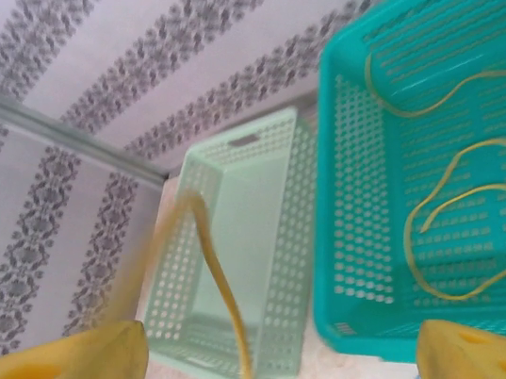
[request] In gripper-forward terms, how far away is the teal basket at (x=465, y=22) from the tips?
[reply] 35.7 cm.
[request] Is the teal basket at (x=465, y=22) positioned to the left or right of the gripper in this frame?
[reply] Right.
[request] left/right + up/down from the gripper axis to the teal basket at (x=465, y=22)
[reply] 19.5 cm to the right and 7.1 cm up.
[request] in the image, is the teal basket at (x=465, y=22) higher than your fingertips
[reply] Yes.
